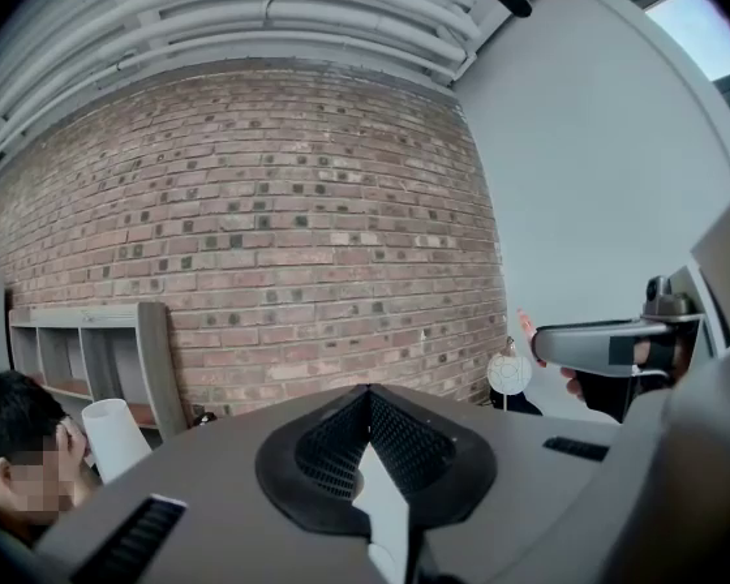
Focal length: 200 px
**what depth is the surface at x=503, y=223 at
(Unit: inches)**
33.5 inches

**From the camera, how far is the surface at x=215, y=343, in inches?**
19.4 inches

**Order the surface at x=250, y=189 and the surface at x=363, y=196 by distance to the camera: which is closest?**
the surface at x=250, y=189

